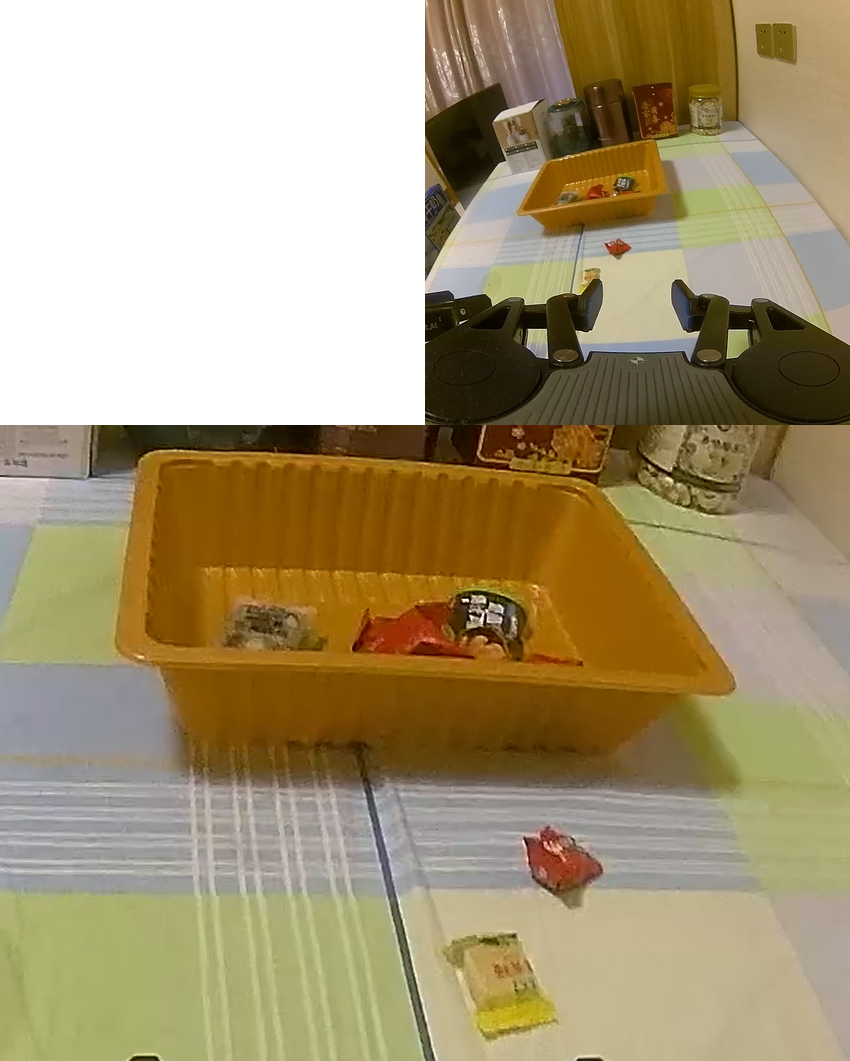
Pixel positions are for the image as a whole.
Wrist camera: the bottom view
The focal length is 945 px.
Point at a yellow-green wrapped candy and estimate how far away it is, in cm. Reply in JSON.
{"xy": [501, 985], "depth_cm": 34.4}
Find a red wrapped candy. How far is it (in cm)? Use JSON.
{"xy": [561, 857], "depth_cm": 38.2}
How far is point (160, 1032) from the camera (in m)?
0.31
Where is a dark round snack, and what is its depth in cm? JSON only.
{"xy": [482, 614], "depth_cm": 49.0}
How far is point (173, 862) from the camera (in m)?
0.36
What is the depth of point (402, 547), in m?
0.53
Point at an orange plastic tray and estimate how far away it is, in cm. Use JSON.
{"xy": [649, 605], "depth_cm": 45.6}
